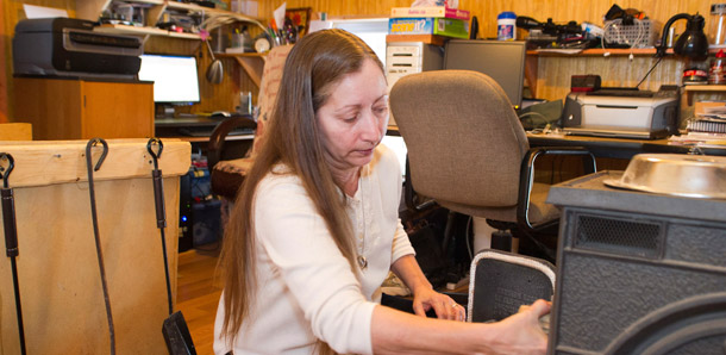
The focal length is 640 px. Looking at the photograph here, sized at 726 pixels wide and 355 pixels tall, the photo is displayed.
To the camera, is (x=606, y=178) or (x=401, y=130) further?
(x=401, y=130)

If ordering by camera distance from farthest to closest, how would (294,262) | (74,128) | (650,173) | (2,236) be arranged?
(74,128)
(2,236)
(294,262)
(650,173)

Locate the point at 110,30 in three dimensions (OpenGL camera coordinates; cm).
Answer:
(-147, 86, -374)

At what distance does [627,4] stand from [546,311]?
286cm

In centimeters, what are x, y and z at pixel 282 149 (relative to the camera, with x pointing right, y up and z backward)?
(-13, 5, -104)

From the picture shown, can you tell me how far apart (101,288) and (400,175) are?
0.65 metres

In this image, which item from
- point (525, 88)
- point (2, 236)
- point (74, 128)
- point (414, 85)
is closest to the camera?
point (2, 236)

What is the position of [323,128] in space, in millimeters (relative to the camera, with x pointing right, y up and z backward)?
(-63, 78, -1009)

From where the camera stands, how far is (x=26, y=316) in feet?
3.93

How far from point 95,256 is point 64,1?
2.98 m

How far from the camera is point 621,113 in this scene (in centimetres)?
273

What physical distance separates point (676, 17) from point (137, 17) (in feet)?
9.73

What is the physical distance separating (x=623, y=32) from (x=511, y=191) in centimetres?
141

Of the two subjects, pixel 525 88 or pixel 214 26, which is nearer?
pixel 525 88

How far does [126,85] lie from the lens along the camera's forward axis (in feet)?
10.2

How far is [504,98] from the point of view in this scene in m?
2.08

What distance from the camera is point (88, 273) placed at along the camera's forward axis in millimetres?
1285

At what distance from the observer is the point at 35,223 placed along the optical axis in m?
1.19

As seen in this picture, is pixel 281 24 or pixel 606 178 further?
pixel 281 24

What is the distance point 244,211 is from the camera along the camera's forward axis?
104cm

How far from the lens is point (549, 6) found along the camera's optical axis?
3.46m

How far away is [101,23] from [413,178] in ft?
7.20

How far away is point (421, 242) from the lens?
2.94 metres
